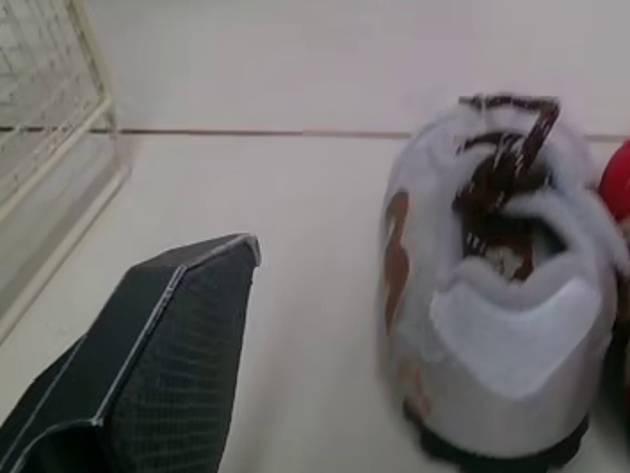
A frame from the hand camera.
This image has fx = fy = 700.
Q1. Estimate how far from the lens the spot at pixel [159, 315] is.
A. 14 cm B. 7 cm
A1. B. 7 cm

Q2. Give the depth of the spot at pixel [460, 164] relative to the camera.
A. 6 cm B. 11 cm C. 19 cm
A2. C. 19 cm

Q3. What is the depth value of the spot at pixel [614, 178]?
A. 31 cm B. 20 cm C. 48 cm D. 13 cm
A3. B. 20 cm

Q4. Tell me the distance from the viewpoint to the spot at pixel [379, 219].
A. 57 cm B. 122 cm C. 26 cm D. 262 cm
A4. C. 26 cm

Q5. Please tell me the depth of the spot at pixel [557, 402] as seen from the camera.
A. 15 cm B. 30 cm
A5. A. 15 cm

